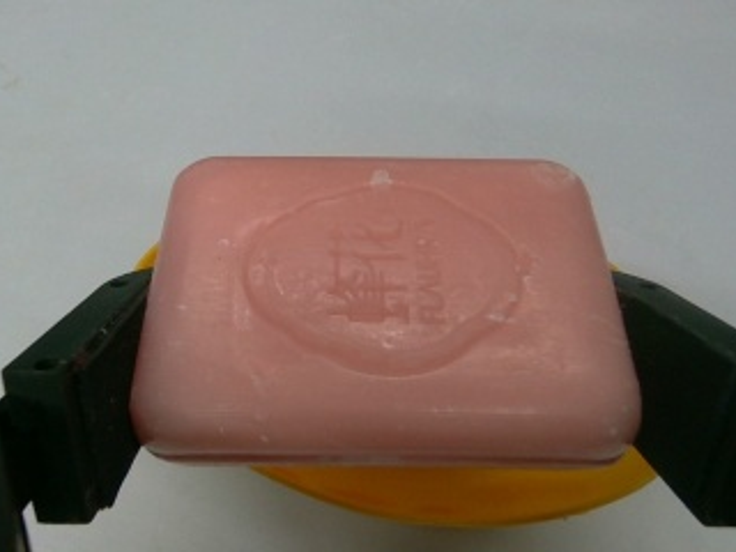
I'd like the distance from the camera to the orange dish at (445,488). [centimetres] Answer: about 10.8 centimetres
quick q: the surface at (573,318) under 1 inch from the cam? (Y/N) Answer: N
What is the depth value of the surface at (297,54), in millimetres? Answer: about 236 millimetres
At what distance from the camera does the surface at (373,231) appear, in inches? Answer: about 3.2 inches
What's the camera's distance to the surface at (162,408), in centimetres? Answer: about 7.0 centimetres
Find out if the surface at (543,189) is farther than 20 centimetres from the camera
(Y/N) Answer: N
